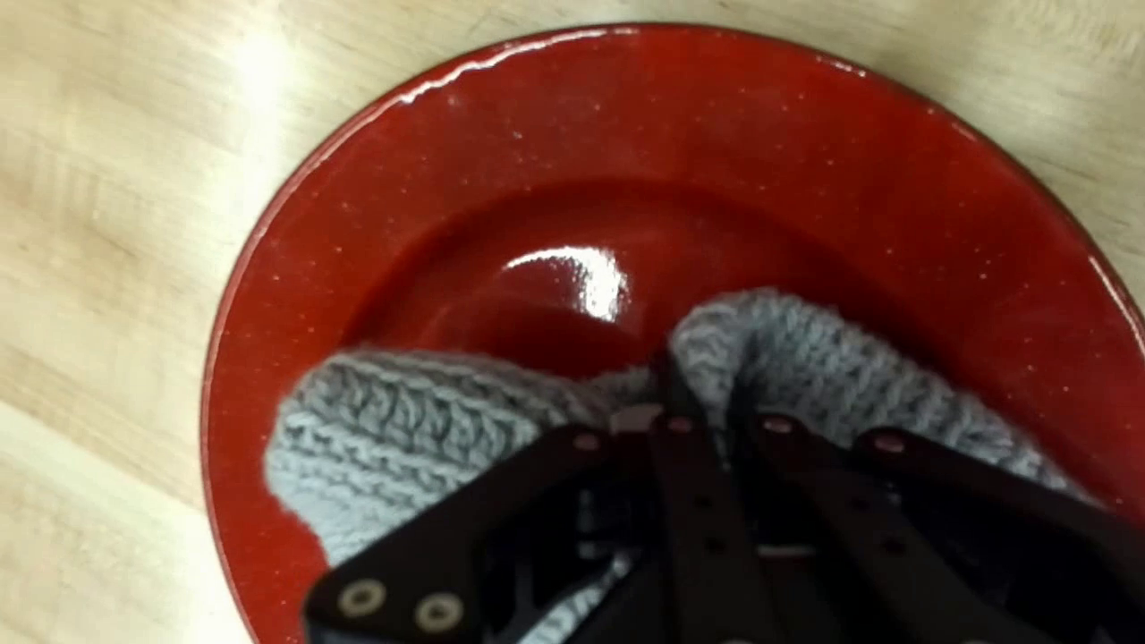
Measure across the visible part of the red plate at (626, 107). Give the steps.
Real span ≈ 23.6 cm
Opposite edges: (206, 369), (1091, 243)
Span in pixels = √((1091 - 206)² + (369 - 243)²) = 894 px
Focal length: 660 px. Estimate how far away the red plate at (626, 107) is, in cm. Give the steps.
Depth = focal length · real span / span in pixels = 660 · 23.6 / 894 = 17.4 cm
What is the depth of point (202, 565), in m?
0.253
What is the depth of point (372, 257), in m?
0.187
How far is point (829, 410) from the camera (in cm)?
15.3
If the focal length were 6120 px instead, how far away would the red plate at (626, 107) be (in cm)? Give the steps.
Depth = focal length · real span / span in pixels = 6120 · 23.6 / 894 = 161.6 cm
